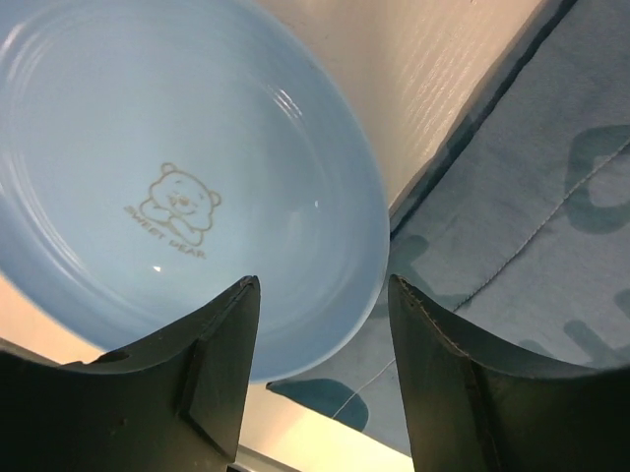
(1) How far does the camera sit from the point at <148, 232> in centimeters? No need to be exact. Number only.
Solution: 20
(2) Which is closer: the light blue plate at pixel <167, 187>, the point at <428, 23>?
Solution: point at <428, 23>
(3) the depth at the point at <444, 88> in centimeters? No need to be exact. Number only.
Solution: 14
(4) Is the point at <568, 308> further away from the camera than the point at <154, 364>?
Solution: yes
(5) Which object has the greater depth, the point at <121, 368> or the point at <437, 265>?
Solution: point at <437, 265>
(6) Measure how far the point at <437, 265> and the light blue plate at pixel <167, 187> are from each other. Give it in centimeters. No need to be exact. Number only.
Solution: 13
